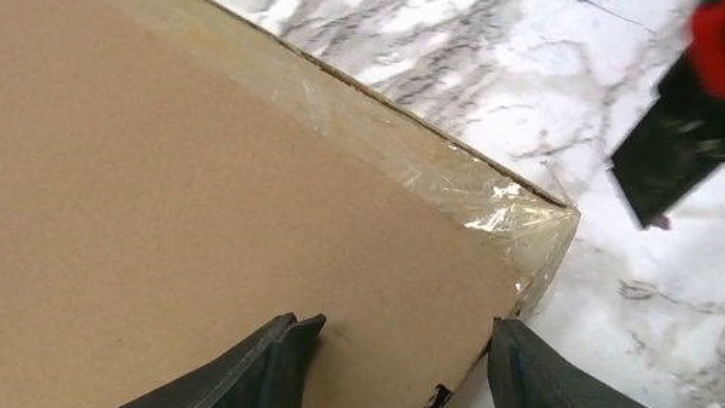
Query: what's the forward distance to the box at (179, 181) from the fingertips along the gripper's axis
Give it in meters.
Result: 0.046 meters.
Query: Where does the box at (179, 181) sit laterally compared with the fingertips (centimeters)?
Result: 6.7 centimeters left.
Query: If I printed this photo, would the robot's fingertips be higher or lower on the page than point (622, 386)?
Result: Higher.
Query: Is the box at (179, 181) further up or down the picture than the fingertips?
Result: Up.
